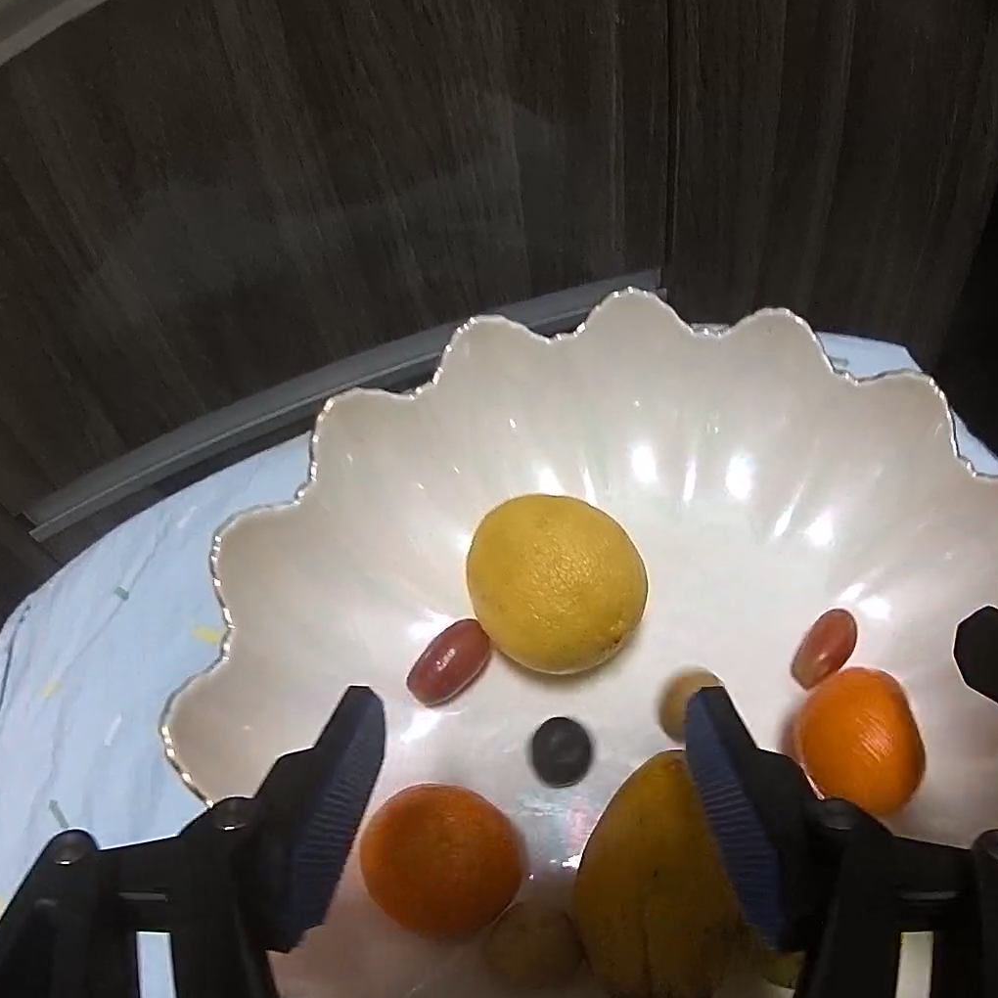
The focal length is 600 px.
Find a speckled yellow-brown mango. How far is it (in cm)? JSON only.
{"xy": [657, 919], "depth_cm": 12.3}
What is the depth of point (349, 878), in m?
0.149
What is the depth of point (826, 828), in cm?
7.0
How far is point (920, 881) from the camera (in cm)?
6.1
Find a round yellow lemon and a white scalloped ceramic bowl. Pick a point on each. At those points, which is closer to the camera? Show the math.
Round yellow lemon: pixel (554, 573), depth ≈ 17.2 cm
White scalloped ceramic bowl: pixel (772, 485), depth ≈ 22.7 cm
Compare the depths: 17.2 < 22.7
Closer to the camera: round yellow lemon
